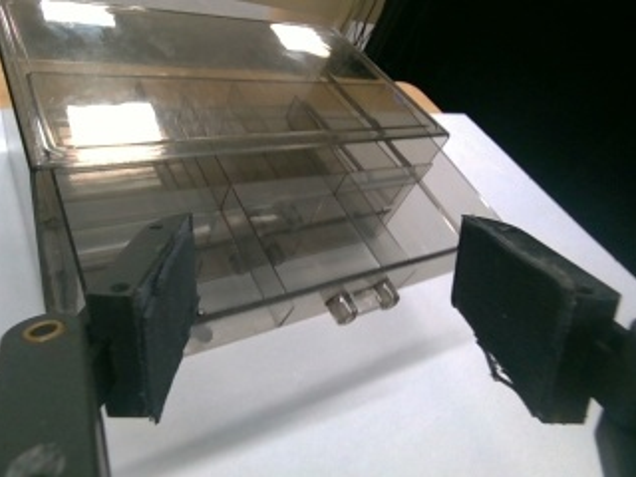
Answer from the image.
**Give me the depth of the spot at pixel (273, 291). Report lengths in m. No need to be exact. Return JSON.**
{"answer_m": 0.28}

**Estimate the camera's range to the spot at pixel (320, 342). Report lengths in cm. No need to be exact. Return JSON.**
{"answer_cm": 27}

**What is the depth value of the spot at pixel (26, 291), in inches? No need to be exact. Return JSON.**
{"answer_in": 8}

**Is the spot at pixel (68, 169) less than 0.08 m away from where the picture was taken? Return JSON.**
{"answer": false}

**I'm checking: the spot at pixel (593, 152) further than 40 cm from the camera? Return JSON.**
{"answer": true}

